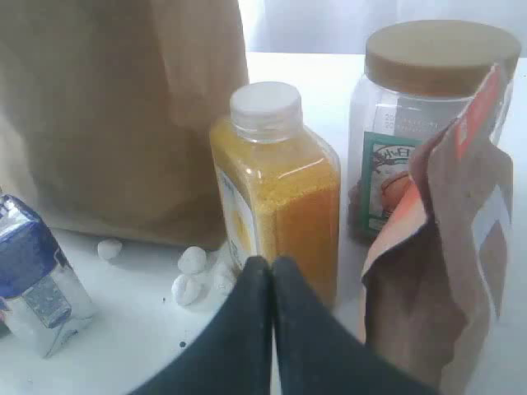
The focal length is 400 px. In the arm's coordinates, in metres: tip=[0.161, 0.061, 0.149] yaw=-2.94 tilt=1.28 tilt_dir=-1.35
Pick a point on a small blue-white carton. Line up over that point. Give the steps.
Small blue-white carton: pixel (34, 283)
Spot straight below the gripper: below the image
Offset right in the image ≈ -0.147 m
Offset up in the image ≈ 0.088 m
Image right, in the arm's axes = (cos(yaw), sin(yaw)) = (cos(-2.94), sin(-2.94)) = (-0.980, -0.200)
Image up, in the arm's axes = (-sin(yaw), cos(yaw)) = (0.200, -0.980)
Move = offset right · image right + offset up · image up = -0.147 · (-0.980, -0.200) + 0.088 · (0.200, -0.980) = (0.162, -0.057) m
Target = tip + move = (0.161, 0.061) + (0.162, -0.057) = (0.323, 0.004) m
Distance to move = √(0.162² + (-0.057)²) = 0.172 m
Already lined up (within 0.02 m)? 0.172 ≥ 0.02, so no
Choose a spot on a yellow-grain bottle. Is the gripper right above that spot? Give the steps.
Yellow-grain bottle: pixel (277, 184)
Spot straight below the gripper: below the image
Offset right in the image ≈ 0.005 m
Offset up in the image ≈ 0.095 m
Image right, in the arm's axes = (cos(yaw), sin(yaw)) = (cos(-2.94), sin(-2.94)) = (-0.980, -0.200)
Image up, in the arm's axes = (-sin(yaw), cos(yaw)) = (0.200, -0.980)
Move = offset right · image right + offset up · image up = 0.005 · (-0.980, -0.200) + 0.095 · (0.200, -0.980) = (0.014, -0.094) m
Target = tip + move = (0.161, 0.061) + (0.014, -0.094) = (0.175, -0.033) m
Distance to move = √(0.014² + (-0.094)²) = 0.095 m
Lined up (within 0.02 m)? 0.095 ≥ 0.02, so no
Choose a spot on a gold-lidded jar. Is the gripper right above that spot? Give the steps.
Gold-lidded jar: pixel (429, 108)
Spot straight below the gripper: below the image
Offset right in the image ≈ 0.099 m
Offset up in the image ≈ 0.147 m
Image right, in the arm's axes = (cos(yaw), sin(yaw)) = (cos(-2.94), sin(-2.94)) = (-0.980, -0.200)
Image up, in the arm's axes = (-sin(yaw), cos(yaw)) = (0.200, -0.980)
Move = offset right · image right + offset up · image up = 0.099 · (-0.980, -0.200) + 0.147 · (0.200, -0.980) = (-0.068, -0.164) m
Target = tip + move = (0.161, 0.061) + (-0.068, -0.164) = (0.093, -0.103) m
Distance to move = √((-0.068)² + (-0.164)²) = 0.178 m
Lined up (within 0.02 m)? 0.178 ≥ 0.02, so no
